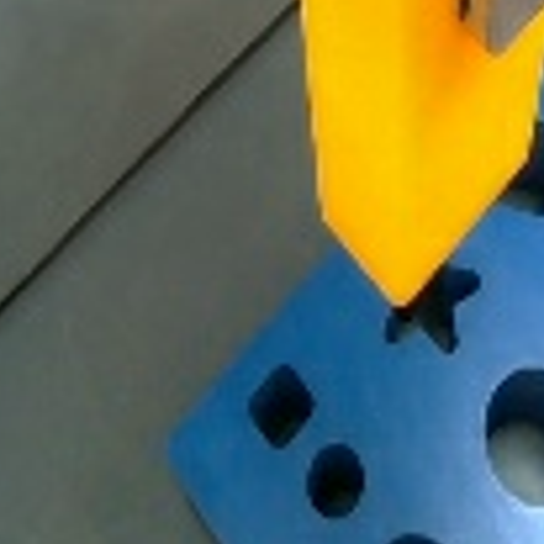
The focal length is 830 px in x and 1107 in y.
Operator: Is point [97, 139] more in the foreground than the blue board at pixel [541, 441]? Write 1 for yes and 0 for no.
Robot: 0
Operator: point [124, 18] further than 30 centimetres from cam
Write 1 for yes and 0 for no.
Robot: 1
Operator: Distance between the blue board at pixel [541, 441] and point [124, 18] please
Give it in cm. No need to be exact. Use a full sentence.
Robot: A straight line from the blue board at pixel [541, 441] to point [124, 18] would be 30 centimetres long.
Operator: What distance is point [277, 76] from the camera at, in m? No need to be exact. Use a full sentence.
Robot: From where the picture was taken, point [277, 76] is about 0.48 metres away.
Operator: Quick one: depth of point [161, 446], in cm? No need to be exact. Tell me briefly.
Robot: In camera coordinates, point [161, 446] has a depth of 41 centimetres.
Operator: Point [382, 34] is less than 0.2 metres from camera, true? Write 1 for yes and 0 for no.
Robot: 1
